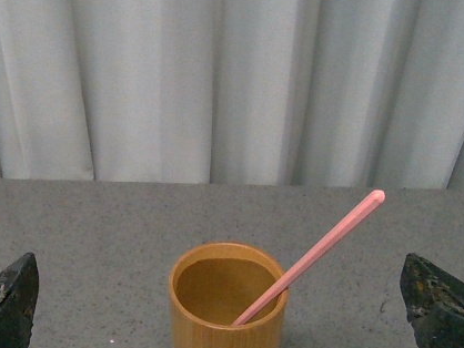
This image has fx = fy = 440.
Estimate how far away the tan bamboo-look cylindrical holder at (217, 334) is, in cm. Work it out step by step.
Real size: about 7.3 cm
Edge pixels: (172, 334), (280, 334)
Size in the image = 280 - 172 = 108 px
Distance = focal length * real size / size in the image = 440 * 7.3 / 108 = 29.7 cm
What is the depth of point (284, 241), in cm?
53.7
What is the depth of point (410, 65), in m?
0.592
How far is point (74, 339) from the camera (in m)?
0.413
